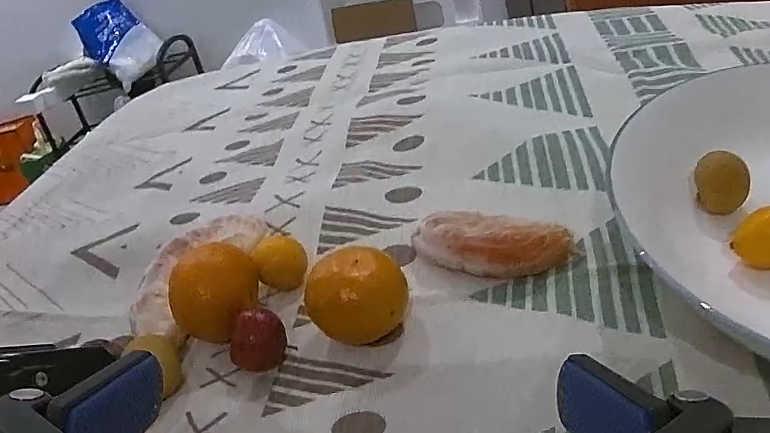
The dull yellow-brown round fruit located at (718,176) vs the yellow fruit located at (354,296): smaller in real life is the dull yellow-brown round fruit.
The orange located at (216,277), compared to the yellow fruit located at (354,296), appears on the left side in the image.
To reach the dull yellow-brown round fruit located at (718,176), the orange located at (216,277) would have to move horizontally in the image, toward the right.
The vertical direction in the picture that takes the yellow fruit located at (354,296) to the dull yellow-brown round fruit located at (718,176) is up.
